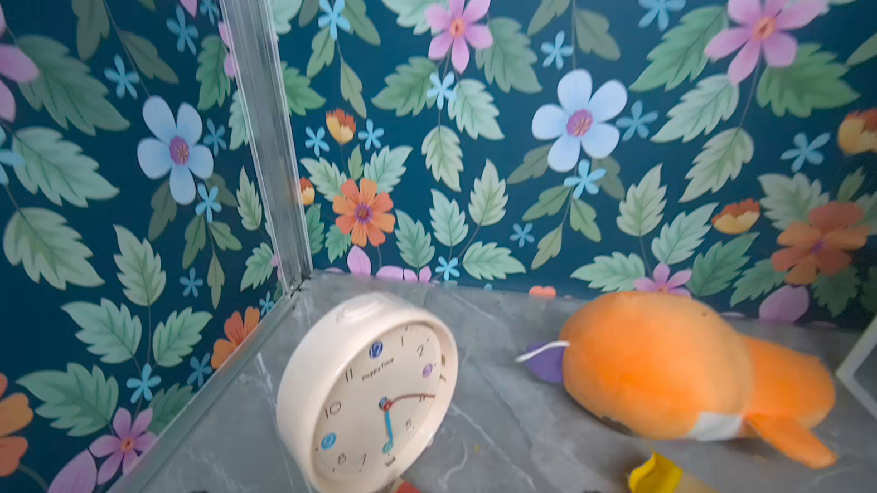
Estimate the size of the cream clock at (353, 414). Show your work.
Real size ≈ 11.6 cm
Opposite edges: (316, 488), (409, 303)
Apparent size = √((409 - 316)² + (488 - 303)²) = 207 px
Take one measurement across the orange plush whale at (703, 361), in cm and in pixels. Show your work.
Real size ≈ 8.5 cm
Opposite edges: (690, 439), (713, 310)
Apparent size = √((713 - 690)² + (439 - 310)²) = 131 px
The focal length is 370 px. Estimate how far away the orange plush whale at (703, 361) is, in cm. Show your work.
Depth = focal length × real size / apparent size = 370 × 8.5 / 131 = 24.0 cm
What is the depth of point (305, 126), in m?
0.467
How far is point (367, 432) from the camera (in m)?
0.244
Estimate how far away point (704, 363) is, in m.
0.235
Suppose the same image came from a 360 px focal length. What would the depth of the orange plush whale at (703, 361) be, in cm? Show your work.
Depth = focal length × real size / apparent size = 360 × 8.5 / 131 = 23.4 cm
